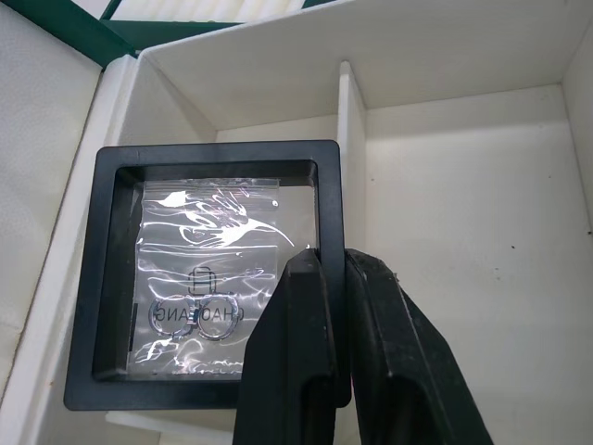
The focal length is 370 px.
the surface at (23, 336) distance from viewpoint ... 5 inches
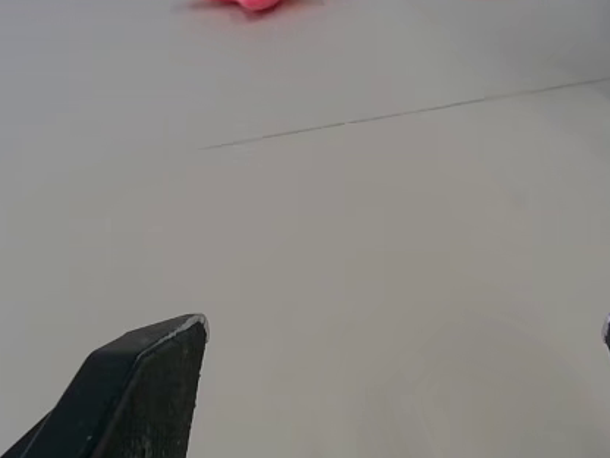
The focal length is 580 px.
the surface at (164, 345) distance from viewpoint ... 3 inches
